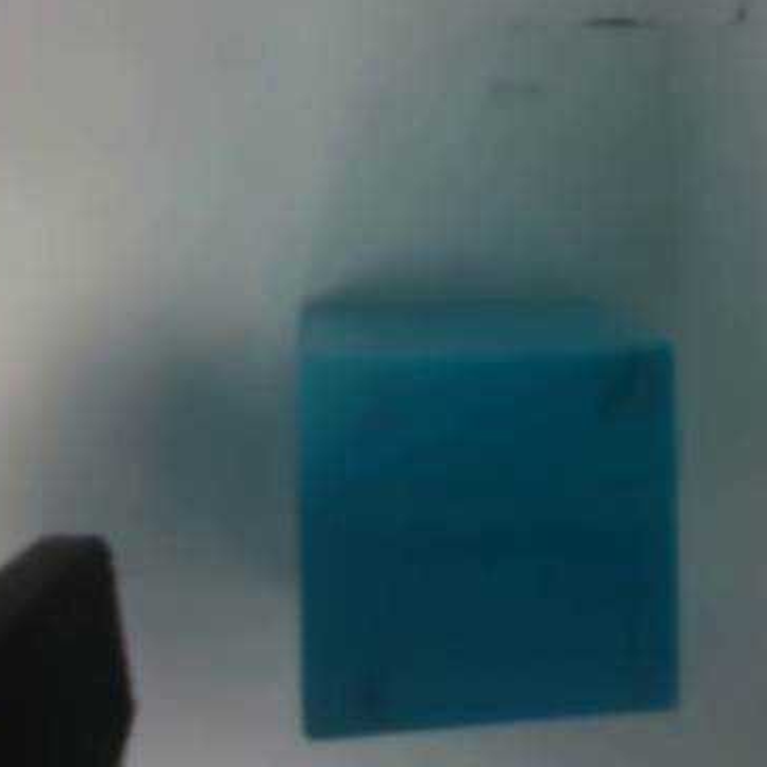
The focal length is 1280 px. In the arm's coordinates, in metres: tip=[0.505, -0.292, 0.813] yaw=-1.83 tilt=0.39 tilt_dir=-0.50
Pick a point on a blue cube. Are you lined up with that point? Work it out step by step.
Blue cube: pixel (485, 515)
Going straight down, the gripper lands at: (536, 566)
Gap right in the picture ≈ -0.004 m
Gap up in the picture ≈ 0.005 m
Picture right, in the arm's axes = (cos(yaw), sin(yaw)) = (cos(-1.83), sin(-1.83)) = (-0.256, -0.967)
Picture up, in the arm's axes = (-sin(yaw), cos(yaw)) = (0.967, -0.256)
Move = gap right * picture right + gap up * picture up = -0.004 * (-0.256, -0.967) + 0.005 * (0.967, -0.256) = (0.006, 0.003) m
Goal = tip + move = (0.505, -0.292) + (0.006, 0.003) = (0.511, -0.289) m
Length of the move = sqrt(0.006^2 + 0.003^2) = 0.007 m
Lined up (within 0.02 m)? 0.007 < 0.02, so yes
